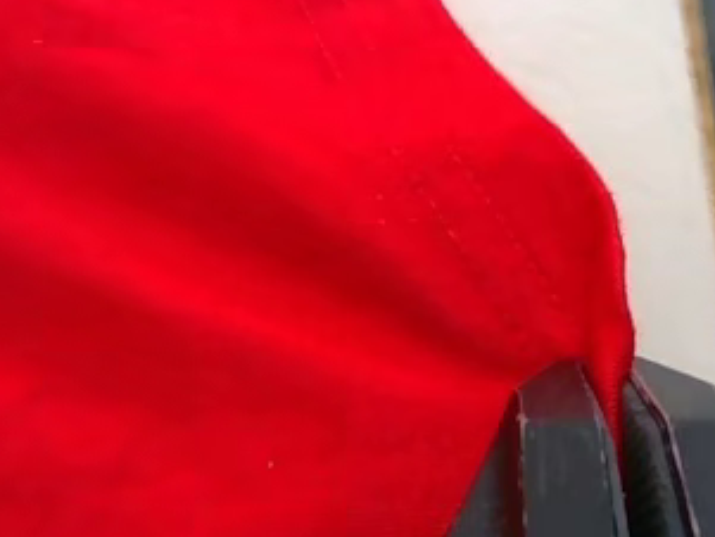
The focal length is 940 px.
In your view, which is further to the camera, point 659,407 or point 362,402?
point 362,402

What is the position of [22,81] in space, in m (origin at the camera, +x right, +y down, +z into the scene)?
(-0.053, -0.030, 0.162)

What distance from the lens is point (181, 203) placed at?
5.49 inches

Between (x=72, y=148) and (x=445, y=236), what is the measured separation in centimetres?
6.5

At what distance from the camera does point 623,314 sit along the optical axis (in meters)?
0.094

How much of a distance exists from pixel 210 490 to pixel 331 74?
2.66 inches

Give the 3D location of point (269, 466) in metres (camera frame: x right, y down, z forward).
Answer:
(-0.011, 0.025, 0.118)

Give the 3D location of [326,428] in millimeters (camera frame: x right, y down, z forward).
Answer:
(-4, 20, 116)

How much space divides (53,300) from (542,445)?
8.9 centimetres

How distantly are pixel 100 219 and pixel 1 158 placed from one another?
0.023 m

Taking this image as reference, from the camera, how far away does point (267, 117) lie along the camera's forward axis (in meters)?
0.144

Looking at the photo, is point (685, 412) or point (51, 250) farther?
point (51, 250)

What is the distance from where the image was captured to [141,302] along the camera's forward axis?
0.133m

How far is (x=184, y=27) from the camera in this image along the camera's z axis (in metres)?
0.168

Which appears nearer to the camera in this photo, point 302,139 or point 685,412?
point 685,412

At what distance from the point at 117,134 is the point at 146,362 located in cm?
4.0

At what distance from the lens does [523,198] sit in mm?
119

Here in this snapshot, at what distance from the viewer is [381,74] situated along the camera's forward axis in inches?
5.86

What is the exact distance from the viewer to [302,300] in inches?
4.91

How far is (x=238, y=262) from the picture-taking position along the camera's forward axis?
0.131m
